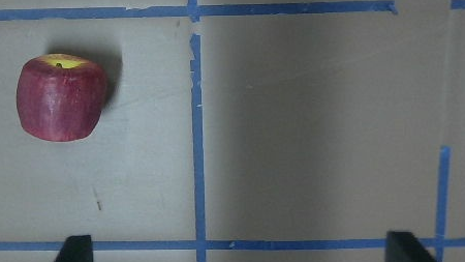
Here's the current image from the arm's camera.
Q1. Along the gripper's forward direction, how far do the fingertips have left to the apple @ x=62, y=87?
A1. Around 23.6 cm.

